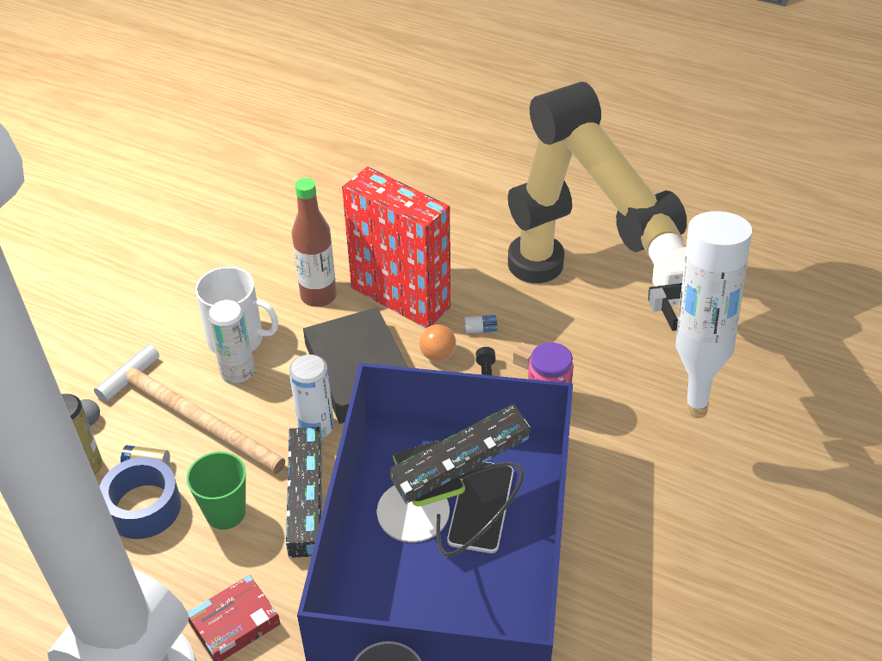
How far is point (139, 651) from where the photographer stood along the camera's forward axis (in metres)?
1.295

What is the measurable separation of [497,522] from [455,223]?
0.630 meters

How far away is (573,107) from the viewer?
162.3cm

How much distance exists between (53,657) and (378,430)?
566 millimetres

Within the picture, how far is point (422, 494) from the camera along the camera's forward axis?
152.8 centimetres

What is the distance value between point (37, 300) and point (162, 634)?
2.533 feet

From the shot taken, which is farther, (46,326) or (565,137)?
(46,326)

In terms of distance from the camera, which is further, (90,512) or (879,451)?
(879,451)

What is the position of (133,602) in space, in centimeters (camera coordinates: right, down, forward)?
(-33.4, 29.6, 126.0)

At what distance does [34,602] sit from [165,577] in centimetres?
16.9

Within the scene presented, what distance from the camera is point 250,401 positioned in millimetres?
1737

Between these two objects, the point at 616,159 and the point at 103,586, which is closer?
the point at 103,586

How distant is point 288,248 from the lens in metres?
1.970

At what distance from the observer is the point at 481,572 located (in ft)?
5.009

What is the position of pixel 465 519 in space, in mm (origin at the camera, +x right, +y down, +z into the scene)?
(33, 257, 1575)

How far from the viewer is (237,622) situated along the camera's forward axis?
1.453m

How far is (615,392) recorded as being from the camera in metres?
1.742
